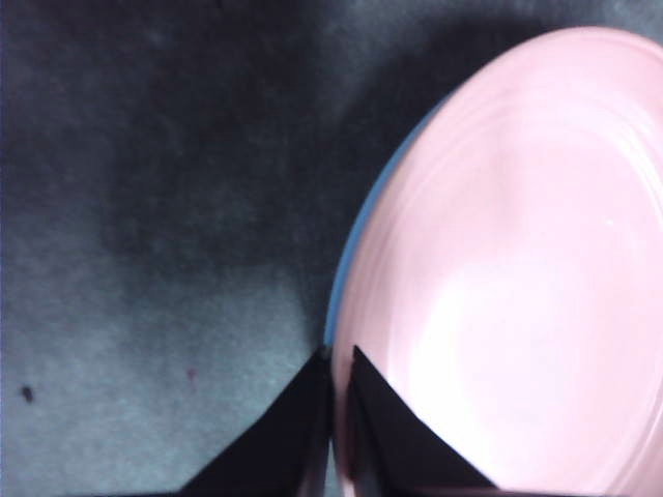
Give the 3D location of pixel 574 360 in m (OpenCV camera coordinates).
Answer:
(0.091, 0.043, 0.182)

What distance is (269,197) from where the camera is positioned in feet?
0.48

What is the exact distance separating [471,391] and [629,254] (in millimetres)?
87

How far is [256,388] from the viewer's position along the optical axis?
15.3 centimetres

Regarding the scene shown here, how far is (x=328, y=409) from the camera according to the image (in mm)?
107

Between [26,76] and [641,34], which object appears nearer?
[26,76]

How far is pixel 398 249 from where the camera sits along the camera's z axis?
13.5cm

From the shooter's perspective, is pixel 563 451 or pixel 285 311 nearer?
pixel 285 311

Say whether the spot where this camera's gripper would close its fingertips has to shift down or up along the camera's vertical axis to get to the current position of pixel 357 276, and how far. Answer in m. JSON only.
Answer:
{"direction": "up", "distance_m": 0.022}

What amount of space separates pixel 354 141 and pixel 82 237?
0.09m

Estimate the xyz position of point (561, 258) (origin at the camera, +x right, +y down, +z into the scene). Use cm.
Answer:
(8.1, 0.3, 17.2)

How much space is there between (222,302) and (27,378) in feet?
0.18

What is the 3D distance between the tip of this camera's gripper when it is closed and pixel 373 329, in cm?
1.4

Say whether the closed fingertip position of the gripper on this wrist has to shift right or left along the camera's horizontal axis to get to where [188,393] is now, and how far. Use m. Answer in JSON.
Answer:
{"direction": "left", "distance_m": 0.048}

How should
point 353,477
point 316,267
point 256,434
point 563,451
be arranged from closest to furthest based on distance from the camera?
point 256,434, point 353,477, point 316,267, point 563,451

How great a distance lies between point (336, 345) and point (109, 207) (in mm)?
75

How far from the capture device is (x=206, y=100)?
0.451 ft

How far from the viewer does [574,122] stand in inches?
6.21

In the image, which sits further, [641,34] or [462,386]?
[641,34]

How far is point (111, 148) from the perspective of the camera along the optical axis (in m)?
0.13

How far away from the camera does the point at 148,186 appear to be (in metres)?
0.14

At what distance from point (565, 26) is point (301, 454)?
17.8 cm

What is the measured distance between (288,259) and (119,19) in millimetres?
82

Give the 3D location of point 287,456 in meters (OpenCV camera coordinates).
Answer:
(-0.008, 0.033, 0.076)

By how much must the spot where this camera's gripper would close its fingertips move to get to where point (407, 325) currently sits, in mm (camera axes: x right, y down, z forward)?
(20, -6, 19)

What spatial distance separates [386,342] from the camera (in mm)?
137

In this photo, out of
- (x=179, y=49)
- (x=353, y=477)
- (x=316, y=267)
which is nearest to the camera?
(x=353, y=477)
